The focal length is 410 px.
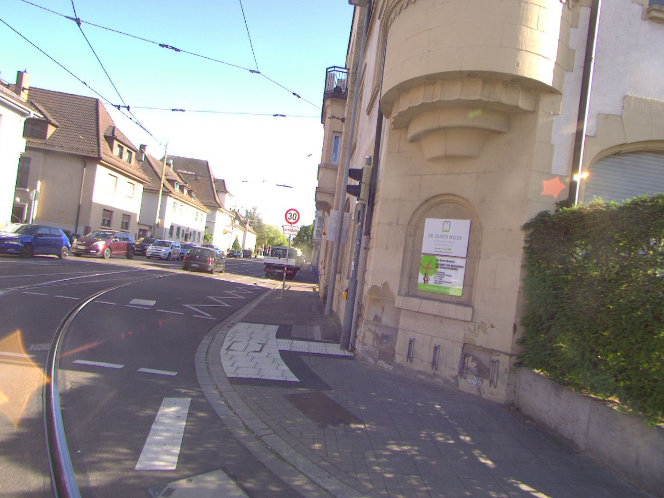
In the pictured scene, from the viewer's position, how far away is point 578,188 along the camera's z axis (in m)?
4.86

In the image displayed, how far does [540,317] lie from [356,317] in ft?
10.3

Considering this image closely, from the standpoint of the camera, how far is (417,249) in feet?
20.0

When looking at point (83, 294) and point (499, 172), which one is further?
point (83, 294)

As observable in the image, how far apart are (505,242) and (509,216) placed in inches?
13.0

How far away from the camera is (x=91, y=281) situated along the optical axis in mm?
12605

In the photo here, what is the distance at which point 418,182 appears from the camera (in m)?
6.05

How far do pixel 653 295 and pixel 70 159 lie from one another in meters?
38.6

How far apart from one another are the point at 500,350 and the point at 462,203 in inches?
77.6

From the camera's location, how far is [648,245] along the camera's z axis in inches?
131

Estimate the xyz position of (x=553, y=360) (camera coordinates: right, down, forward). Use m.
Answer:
(2.35, 1.13, 4.20)

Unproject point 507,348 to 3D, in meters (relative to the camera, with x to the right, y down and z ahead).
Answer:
(2.20, 1.20, 5.01)

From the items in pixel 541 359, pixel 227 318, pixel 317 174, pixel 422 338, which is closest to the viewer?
pixel 541 359

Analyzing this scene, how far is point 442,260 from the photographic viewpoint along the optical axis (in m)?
5.81

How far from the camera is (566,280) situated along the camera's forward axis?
13.4 feet

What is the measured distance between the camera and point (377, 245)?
6.44m

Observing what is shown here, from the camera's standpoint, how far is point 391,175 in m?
6.35

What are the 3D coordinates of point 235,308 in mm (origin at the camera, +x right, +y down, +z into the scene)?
(-2632, 1564, 11293)

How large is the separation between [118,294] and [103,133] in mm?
30830

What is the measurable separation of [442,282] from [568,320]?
1969 millimetres

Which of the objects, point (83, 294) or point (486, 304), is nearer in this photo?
point (486, 304)

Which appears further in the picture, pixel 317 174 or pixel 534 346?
pixel 317 174

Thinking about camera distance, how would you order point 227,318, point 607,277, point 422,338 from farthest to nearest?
1. point 227,318
2. point 422,338
3. point 607,277
